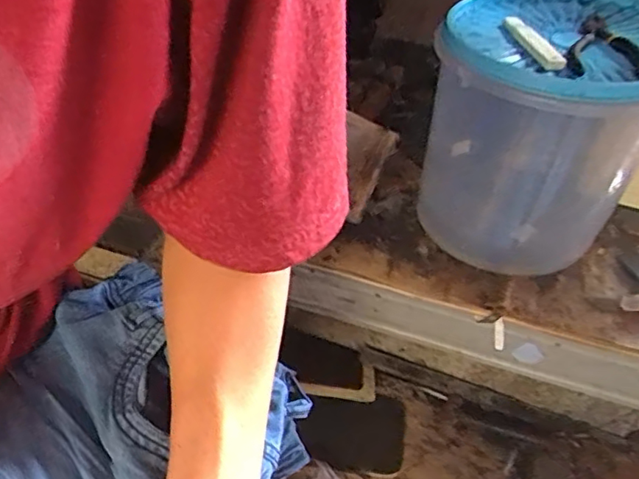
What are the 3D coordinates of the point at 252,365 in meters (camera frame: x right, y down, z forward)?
(-0.039, 0.073, 0.324)

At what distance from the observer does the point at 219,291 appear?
1.062 ft

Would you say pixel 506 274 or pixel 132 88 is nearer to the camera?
pixel 132 88

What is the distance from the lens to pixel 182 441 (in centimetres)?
31.6

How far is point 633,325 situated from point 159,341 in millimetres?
406

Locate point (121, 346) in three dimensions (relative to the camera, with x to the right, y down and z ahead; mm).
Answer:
(-137, 74, 379)

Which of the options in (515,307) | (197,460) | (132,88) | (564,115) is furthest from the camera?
(515,307)

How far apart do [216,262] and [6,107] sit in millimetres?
143

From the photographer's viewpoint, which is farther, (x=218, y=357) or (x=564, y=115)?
(x=564, y=115)

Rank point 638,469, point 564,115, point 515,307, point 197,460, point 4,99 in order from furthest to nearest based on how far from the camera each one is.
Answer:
point 638,469 > point 515,307 > point 564,115 > point 197,460 > point 4,99

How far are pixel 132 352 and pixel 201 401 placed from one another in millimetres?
85

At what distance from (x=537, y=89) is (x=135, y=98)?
0.298 m

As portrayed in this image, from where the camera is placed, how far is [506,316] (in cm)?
51.2

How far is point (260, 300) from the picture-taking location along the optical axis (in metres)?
0.326

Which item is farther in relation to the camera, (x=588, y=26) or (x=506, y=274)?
(x=506, y=274)

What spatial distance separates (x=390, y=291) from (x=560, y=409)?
928 mm

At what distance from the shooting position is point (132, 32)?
8.69 inches

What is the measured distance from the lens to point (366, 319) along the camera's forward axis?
0.596 meters

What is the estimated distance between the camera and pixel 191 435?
0.314 meters

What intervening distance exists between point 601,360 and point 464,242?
0.159m

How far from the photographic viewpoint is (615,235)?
0.610 metres

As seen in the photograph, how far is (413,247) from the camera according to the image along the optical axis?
0.579 metres

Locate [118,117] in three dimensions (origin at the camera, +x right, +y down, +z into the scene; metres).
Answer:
(-0.086, -0.052, 0.242)
